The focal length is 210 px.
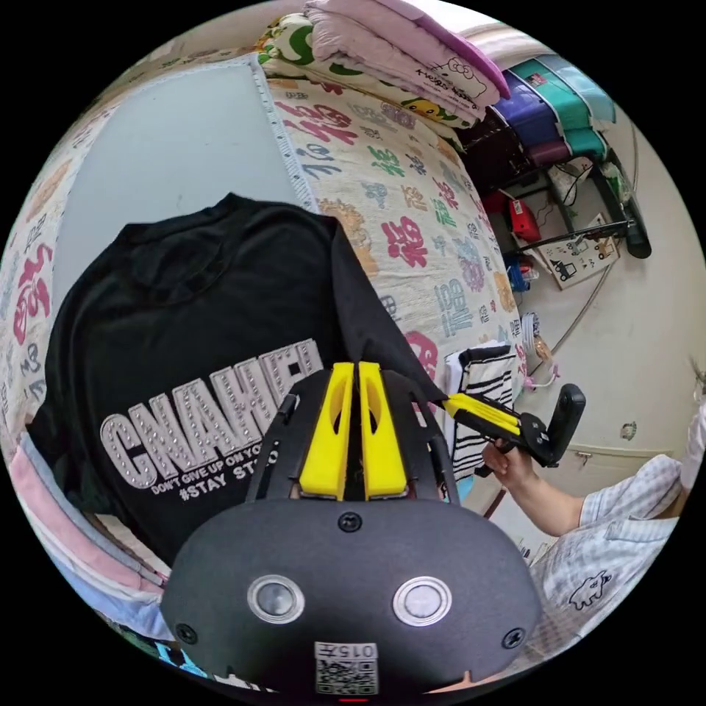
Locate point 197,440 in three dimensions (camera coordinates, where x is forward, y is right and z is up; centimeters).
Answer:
(22.0, -21.7, -11.2)

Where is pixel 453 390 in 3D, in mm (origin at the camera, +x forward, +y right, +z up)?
(474, 243, -78)

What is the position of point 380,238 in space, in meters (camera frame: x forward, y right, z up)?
(0.390, 0.053, 0.254)

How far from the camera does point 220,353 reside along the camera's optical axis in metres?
0.236

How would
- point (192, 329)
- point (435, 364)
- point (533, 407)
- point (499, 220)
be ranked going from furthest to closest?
point (533, 407) > point (499, 220) > point (435, 364) > point (192, 329)

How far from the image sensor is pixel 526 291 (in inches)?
56.78

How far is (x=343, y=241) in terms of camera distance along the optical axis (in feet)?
1.038

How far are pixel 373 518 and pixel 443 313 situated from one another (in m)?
0.525

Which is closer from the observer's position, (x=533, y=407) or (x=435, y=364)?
(x=435, y=364)

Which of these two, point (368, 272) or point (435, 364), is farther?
point (435, 364)

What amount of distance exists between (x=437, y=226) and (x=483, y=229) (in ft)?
1.312

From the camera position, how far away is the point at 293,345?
0.962 ft

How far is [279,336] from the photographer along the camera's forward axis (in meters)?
0.280

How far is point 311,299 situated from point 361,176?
1.115ft

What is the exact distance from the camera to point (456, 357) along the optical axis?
47.1cm

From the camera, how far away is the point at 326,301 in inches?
12.33

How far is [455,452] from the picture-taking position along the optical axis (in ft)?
1.587

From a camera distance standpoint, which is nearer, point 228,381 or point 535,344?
point 228,381

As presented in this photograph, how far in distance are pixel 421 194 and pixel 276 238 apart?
0.473 metres

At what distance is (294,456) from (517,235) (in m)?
1.826

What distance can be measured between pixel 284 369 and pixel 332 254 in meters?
0.198

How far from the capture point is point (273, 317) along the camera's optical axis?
0.895ft

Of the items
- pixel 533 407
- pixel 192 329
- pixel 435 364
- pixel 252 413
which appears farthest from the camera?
pixel 533 407
